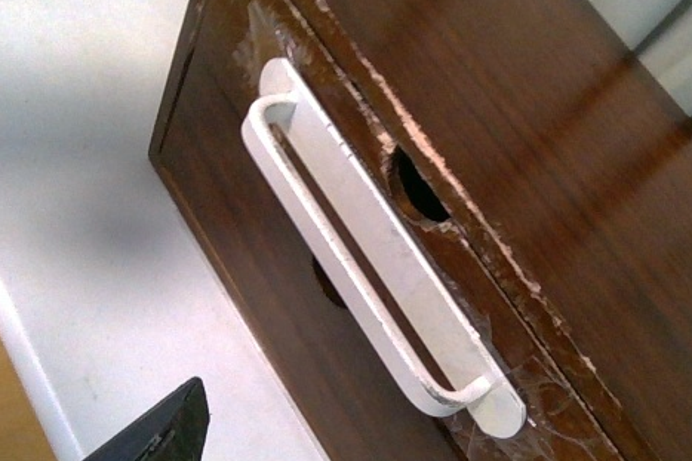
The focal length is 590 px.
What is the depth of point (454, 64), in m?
0.293
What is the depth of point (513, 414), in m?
0.247
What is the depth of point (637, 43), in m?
0.491
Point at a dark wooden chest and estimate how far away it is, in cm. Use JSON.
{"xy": [584, 166], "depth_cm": 30.4}
